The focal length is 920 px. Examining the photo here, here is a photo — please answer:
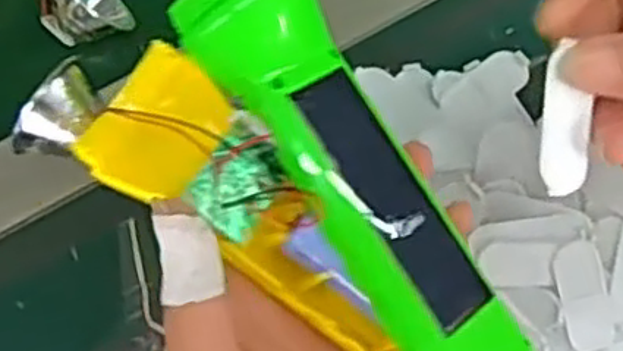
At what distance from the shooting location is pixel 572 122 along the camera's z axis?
310 millimetres

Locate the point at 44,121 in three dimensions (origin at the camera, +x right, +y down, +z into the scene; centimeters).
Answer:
(-9.7, -2.0, 33.1)

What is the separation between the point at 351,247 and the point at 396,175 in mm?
30

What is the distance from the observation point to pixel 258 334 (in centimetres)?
29.3

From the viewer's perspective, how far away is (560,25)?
1.010 feet

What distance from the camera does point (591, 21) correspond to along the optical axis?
0.31 metres

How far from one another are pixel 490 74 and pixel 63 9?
198 millimetres

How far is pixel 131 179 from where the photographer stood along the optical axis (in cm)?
29.9

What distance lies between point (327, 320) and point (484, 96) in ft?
0.49

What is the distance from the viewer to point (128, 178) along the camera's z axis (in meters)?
0.30

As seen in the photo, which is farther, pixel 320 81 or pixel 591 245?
pixel 591 245

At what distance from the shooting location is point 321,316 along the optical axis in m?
0.31

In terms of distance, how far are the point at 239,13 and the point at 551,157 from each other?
0.11 meters

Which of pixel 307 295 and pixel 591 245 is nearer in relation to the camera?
pixel 307 295

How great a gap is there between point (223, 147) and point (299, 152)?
28 millimetres

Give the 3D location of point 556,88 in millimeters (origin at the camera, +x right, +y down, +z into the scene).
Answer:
(80, -28, 307)

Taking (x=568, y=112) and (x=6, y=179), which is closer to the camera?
(x=568, y=112)

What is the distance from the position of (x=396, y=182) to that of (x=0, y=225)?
200 mm

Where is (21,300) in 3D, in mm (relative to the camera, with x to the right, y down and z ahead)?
(-128, 55, 400)

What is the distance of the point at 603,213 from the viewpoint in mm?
393

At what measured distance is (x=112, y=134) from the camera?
0.996ft
